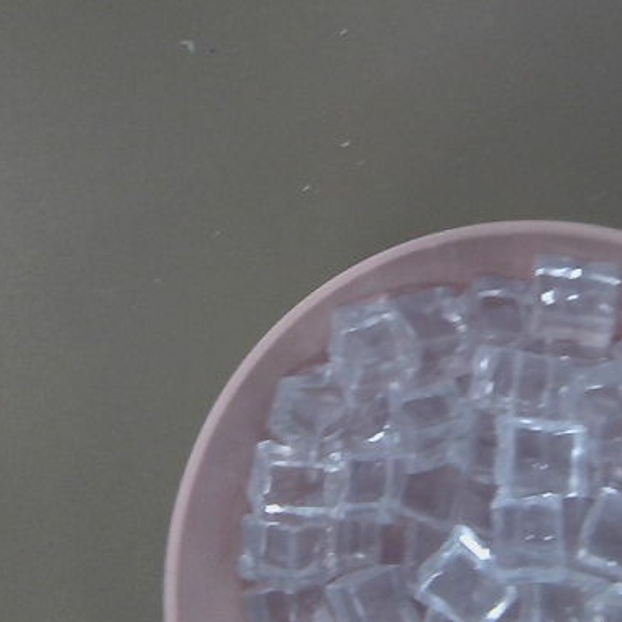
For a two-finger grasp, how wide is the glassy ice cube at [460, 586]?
26 millimeters.
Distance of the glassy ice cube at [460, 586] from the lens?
230 millimeters.
